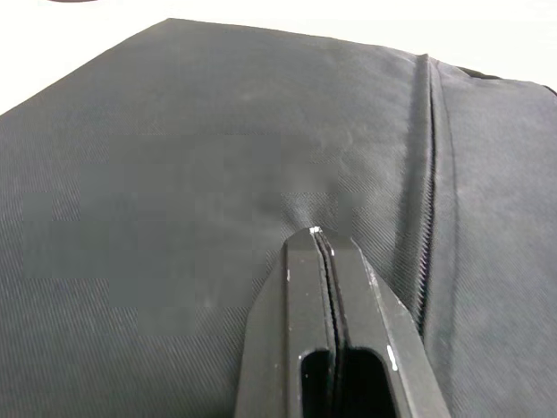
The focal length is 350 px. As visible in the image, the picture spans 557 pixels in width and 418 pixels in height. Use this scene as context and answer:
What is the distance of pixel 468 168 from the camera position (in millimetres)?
126

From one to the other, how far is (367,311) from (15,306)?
8.4 cm

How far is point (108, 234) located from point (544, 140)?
0.564 ft

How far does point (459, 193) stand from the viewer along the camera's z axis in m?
0.115

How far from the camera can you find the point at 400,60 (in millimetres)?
202

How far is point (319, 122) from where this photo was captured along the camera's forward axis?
0.478 feet

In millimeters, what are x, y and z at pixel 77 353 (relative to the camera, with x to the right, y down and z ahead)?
(-46, 33, 81)

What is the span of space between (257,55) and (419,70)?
91mm

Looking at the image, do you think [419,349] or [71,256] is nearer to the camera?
[419,349]

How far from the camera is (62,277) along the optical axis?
0.305ft

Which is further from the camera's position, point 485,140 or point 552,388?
point 485,140

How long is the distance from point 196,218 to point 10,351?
0.054 meters

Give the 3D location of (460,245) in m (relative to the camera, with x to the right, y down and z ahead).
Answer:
(0.052, 0.011, 0.100)

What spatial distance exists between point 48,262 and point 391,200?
103mm

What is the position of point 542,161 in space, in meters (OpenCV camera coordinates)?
(0.102, -0.018, 0.134)

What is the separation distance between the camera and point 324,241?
0.084 meters

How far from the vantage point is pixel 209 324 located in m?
0.085

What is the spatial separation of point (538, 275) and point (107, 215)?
127mm

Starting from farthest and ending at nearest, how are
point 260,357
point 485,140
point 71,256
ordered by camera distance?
point 485,140
point 71,256
point 260,357

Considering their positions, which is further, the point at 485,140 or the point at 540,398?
the point at 485,140

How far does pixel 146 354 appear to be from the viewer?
0.080m

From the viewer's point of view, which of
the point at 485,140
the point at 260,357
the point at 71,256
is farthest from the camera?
the point at 485,140

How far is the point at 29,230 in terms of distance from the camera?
0.344 feet
